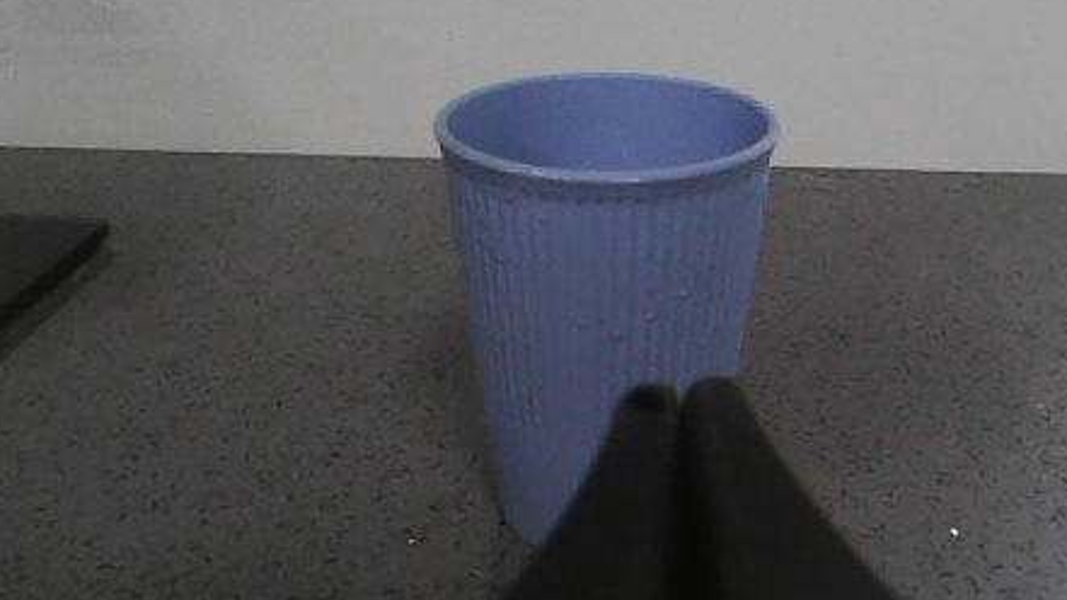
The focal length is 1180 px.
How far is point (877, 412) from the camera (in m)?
0.367
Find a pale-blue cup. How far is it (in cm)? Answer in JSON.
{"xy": [603, 277], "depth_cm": 24.6}
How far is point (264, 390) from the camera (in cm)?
37.1
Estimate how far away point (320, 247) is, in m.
0.474
